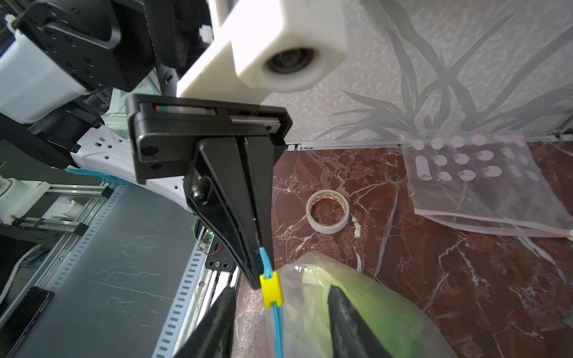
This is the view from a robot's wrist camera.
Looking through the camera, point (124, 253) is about 0.52 metres away.
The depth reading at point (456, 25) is 0.39 metres.
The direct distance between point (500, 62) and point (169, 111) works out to 0.63 metres.
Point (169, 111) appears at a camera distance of 0.10 metres.
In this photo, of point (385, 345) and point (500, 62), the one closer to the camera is point (385, 345).
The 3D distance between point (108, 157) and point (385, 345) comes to 0.43 metres.
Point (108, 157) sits 0.30 metres from the camera.
